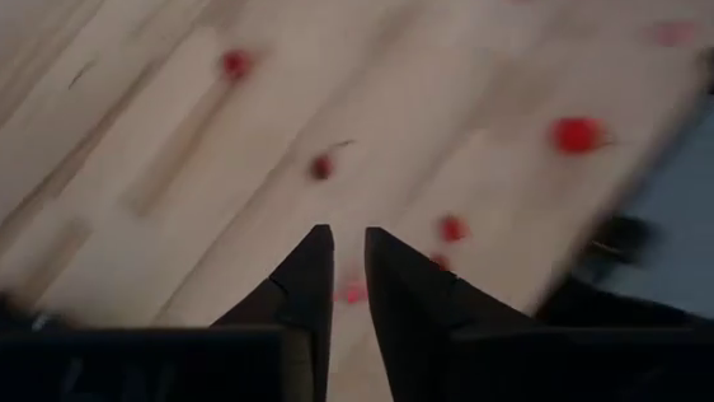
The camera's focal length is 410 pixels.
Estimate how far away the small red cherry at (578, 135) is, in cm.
45.6
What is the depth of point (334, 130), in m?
0.405
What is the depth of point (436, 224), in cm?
43.9
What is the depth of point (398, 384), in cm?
7.8
